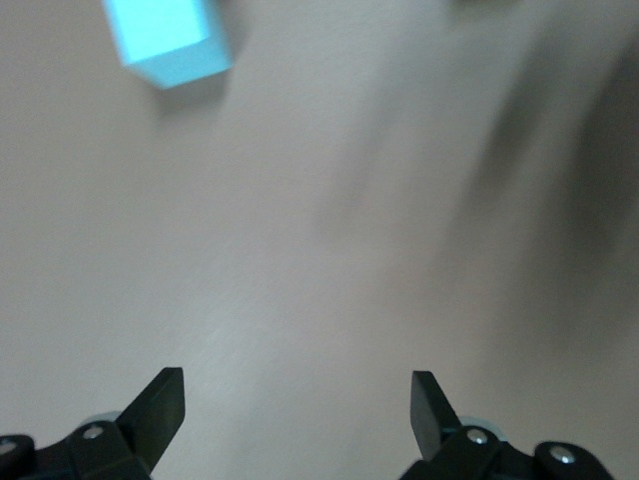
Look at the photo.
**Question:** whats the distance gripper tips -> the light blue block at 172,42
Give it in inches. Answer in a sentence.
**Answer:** Measured at the fingertips, my distance to the light blue block at 172,42 is 9.8 inches.

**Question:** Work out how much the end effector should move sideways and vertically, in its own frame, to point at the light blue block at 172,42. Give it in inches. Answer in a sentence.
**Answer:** To line the gripper up with the light blue block at 172,42 in its own frame, it should move 3.8 inches to the left and 7.6 inches up.

